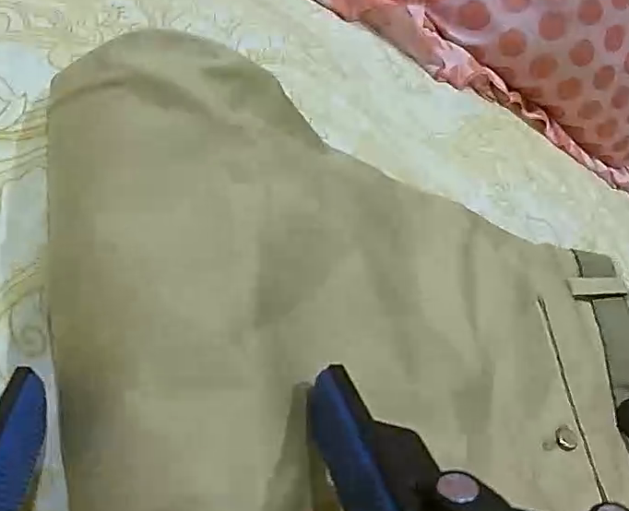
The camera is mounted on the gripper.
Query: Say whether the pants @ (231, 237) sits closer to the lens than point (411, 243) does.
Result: Yes
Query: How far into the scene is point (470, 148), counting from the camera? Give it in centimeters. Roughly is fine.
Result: 38 cm
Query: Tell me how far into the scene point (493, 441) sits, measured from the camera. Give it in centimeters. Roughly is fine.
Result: 20 cm
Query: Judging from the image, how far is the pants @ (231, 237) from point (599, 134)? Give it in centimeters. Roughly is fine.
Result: 57 cm
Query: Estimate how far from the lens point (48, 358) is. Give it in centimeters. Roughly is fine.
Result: 13 cm
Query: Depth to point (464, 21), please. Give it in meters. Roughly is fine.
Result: 0.46 m
